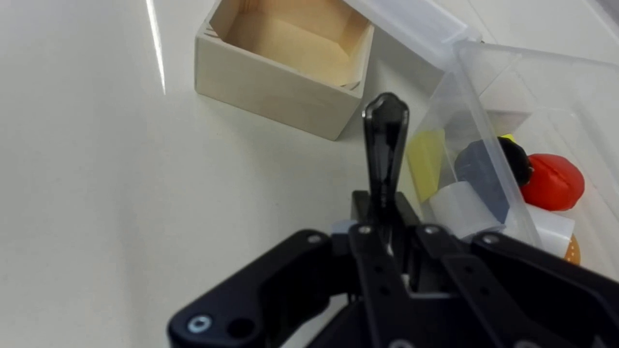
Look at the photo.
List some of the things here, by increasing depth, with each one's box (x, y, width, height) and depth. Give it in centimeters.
white cylinder: [505, 204, 70, 54]; 27.8 cm
white cylinder: [429, 181, 75, 58]; 28.1 cm
yellow block: [406, 130, 39, 73]; 31.0 cm
orange toy cookie: [564, 234, 17, 31]; 31.8 cm
red toy: [520, 154, 65, 57]; 31.9 cm
translucent plastic lid: [344, 0, 137, 70]; 34.5 cm
clear plastic container: [406, 42, 213, 237]; 34.6 cm
wooden box: [195, 0, 179, 140]; 35.7 cm

